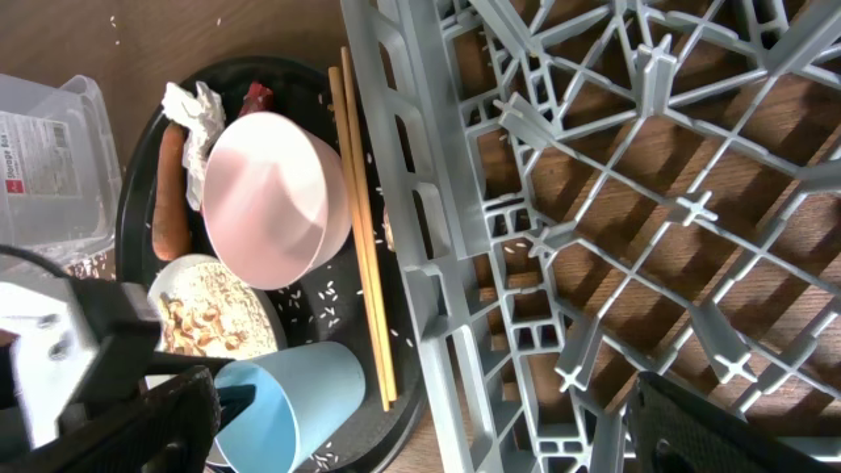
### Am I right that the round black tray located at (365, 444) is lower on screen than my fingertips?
yes

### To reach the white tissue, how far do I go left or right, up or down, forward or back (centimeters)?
left by 18.3; up by 1.8; forward by 28.7

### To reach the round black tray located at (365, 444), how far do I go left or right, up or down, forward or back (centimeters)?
left by 4.0; down by 21.0; forward by 15.7

